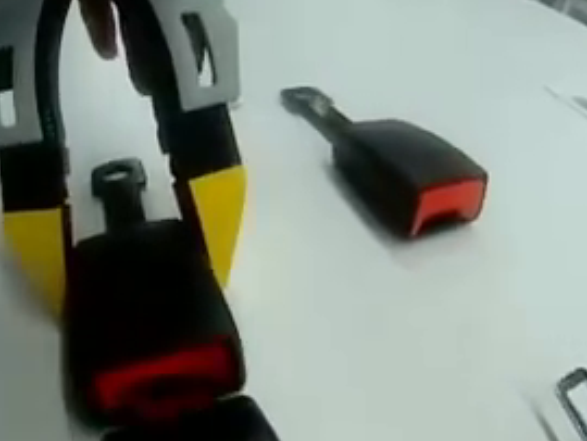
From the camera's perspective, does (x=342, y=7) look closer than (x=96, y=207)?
No

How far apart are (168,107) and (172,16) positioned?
0.03 meters

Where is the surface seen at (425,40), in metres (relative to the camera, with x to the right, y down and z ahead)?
(0.151, -0.200, 0.468)

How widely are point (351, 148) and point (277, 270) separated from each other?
0.08 metres

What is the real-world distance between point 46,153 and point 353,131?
0.496 feet

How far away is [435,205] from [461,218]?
2.4cm

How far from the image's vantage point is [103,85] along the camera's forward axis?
0.33m

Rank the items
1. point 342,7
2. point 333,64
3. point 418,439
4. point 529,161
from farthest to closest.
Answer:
point 342,7 → point 333,64 → point 529,161 → point 418,439

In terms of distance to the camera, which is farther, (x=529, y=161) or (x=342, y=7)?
(x=342, y=7)

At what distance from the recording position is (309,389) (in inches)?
5.66

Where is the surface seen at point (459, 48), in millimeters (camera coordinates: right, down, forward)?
(189, -191, 460)

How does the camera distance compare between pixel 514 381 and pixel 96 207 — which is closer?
pixel 514 381

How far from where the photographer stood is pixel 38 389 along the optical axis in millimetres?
130

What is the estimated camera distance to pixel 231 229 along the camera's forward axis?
0.557 ft

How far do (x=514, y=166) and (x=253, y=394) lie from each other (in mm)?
230

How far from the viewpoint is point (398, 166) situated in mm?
205

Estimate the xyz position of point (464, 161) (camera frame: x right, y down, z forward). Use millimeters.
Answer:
(82, -30, 210)

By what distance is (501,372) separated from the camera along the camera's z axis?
15.6 cm

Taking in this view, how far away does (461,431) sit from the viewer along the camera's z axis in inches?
5.34

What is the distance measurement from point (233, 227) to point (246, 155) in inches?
3.63

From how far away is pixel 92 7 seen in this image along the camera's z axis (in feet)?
0.54

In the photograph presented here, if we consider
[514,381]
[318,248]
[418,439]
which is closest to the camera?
[418,439]

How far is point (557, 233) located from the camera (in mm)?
228
